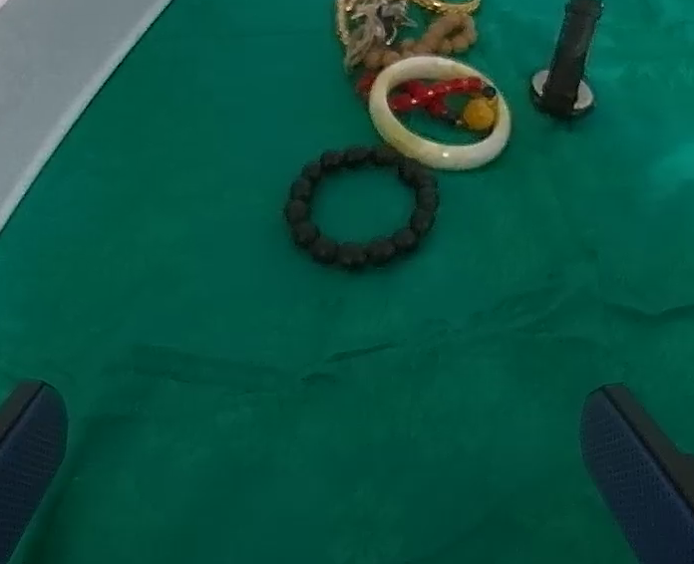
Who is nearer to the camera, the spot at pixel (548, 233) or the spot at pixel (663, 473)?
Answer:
spot at pixel (663, 473)
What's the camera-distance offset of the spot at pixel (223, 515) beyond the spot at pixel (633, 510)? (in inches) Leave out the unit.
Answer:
4.8
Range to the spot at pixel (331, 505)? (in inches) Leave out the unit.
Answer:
8.3
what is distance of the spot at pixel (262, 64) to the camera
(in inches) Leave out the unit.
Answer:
13.9
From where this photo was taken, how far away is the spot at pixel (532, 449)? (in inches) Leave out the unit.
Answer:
8.8
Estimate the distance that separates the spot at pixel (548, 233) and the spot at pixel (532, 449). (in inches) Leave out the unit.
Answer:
4.3
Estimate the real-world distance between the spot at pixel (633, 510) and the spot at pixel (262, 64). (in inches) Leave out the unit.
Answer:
13.0
